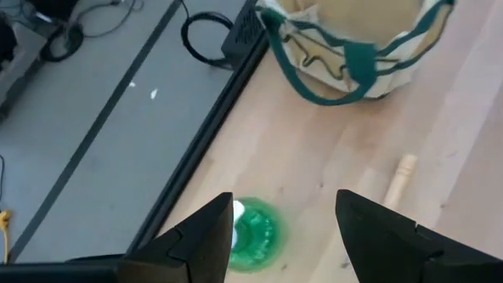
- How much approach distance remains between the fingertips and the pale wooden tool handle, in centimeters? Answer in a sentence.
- The forward offset of the pale wooden tool handle from the gripper's fingertips along the tool axis is 19.9 cm.
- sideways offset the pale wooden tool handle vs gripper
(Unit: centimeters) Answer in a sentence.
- The lateral offset of the pale wooden tool handle from the gripper fingertips is 16.4 cm right.
